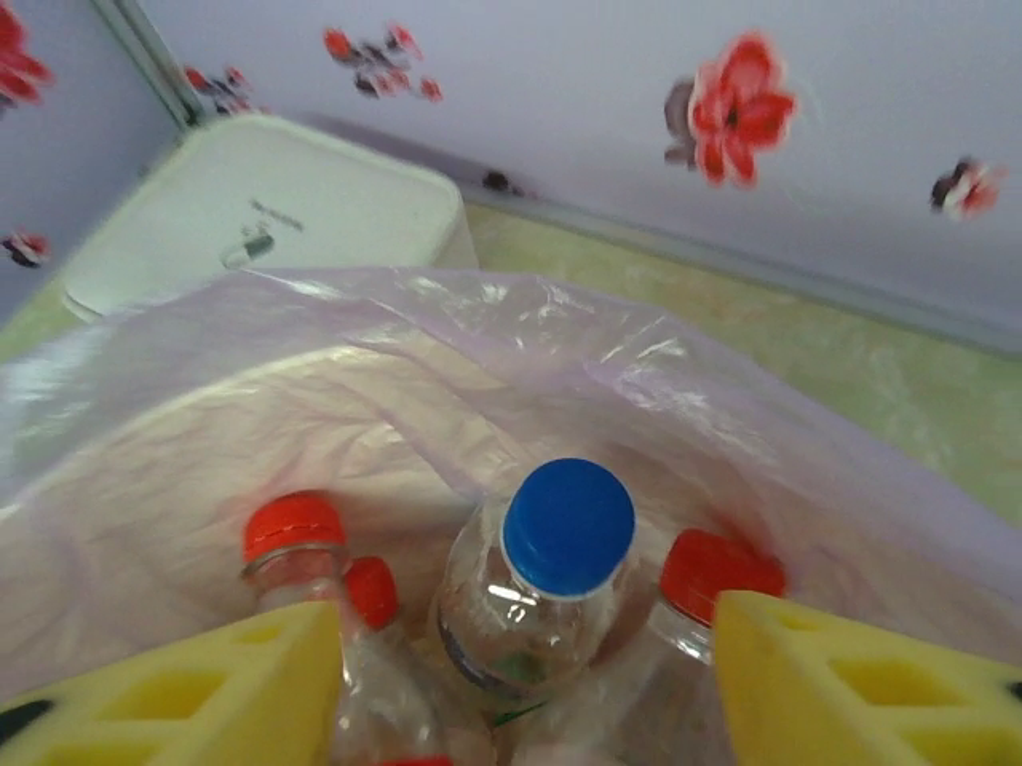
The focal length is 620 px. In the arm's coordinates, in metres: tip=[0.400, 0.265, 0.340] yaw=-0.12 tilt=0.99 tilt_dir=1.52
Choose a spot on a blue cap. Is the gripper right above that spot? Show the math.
Blue cap: at (569, 522)
Going straight down, the gripper lands at: (566, 689)
Error right in the picture ≈ 0.005 m
Error up in the picture ≈ 0.032 m
Picture right, in the arm's axes = (cos(yaw), sin(yaw)) = (cos(-0.12), sin(-0.12)) = (0.993, -0.120)
Picture up, in the arm's axes = (-sin(yaw), cos(yaw)) = (0.120, 0.993)
Move = error right × picture right + error up × picture up = 0.005 × (0.993, -0.120) + 0.032 × (0.120, 0.993) = (0.009, 0.031) m
Goal = tip + move = (0.400, 0.265) + (0.009, 0.031) = (0.409, 0.296) m
Length of the move = √(0.009² + 0.031²) = 0.032 m
Lined up (within 0.02 m)? 0.032 ≥ 0.02, so no
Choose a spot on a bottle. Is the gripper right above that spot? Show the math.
Bottle: at (522, 610)
Going straight down, the gripper lands at: (566, 689)
Error right in the picture ≈ -0.009 m
Error up in the picture ≈ 0.019 m
Picture right, in the arm's axes = (cos(yaw), sin(yaw)) = (cos(-0.12), sin(-0.12)) = (0.993, -0.120)
Picture up, in the arm's axes = (-sin(yaw), cos(yaw)) = (0.120, 0.993)
Move = error right × picture right + error up × picture up = -0.009 × (0.993, -0.120) + 0.019 × (0.120, 0.993) = (-0.007, 0.020) m
Goal = tip + move = (0.400, 0.265) + (-0.007, 0.020) = (0.393, 0.285) m
Length of the move = √((-0.007)² + 0.020²) = 0.021 m
Lined up (within 0.02 m)? 0.021 ≥ 0.02, so no
